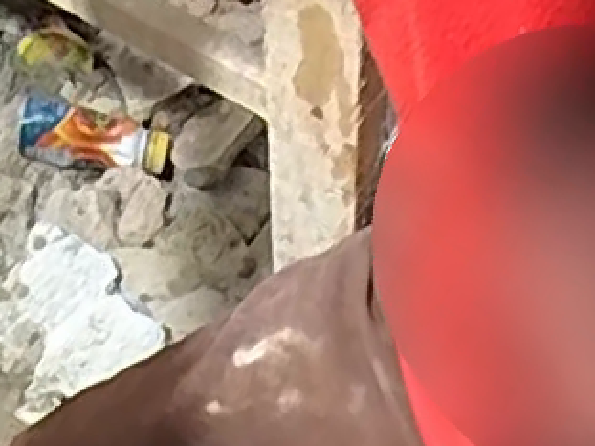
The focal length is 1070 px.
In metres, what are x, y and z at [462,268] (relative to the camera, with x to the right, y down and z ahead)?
(0.056, 0.016, 0.364)

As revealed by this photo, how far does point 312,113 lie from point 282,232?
108mm

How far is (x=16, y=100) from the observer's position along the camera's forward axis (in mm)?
1061

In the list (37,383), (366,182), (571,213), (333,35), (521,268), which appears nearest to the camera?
(571,213)

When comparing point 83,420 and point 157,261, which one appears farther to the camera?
point 157,261

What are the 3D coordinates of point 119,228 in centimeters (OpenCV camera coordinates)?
(-16.1, 0.5, 96.4)

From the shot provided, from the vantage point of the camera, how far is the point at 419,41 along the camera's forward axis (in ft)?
1.011

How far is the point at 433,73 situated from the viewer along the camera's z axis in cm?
31.2

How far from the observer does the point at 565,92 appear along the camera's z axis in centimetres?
27.3

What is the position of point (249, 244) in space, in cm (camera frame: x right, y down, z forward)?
(-4.3, 1.9, 96.4)

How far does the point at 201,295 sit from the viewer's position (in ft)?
2.998

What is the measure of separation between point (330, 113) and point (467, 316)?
8.77 inches

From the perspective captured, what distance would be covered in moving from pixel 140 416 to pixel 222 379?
47 millimetres

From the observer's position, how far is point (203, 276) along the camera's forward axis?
93.4cm

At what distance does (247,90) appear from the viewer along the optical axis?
0.663 m

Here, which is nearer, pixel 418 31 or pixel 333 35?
pixel 418 31

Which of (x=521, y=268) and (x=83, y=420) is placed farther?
(x=83, y=420)

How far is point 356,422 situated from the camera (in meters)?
0.547

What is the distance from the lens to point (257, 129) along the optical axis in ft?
3.317

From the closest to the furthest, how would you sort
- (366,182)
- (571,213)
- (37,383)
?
(571,213), (366,182), (37,383)

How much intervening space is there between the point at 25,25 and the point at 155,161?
0.670ft

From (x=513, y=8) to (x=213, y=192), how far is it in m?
0.732
